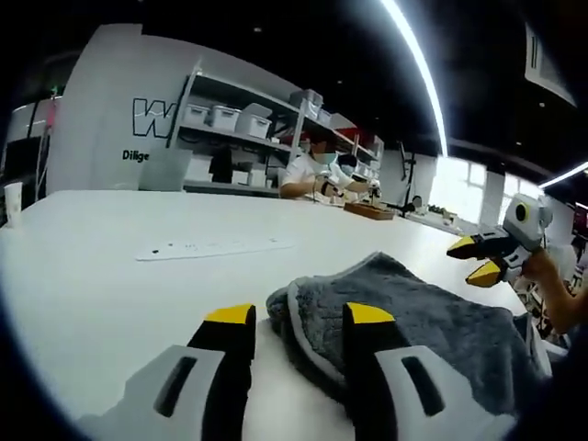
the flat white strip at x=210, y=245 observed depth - 11.6 inches
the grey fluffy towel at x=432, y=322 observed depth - 5.9 inches
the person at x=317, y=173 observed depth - 59.0 inches
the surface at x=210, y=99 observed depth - 76.6 inches
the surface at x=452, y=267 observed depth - 16.3 inches
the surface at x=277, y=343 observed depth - 5.4 inches
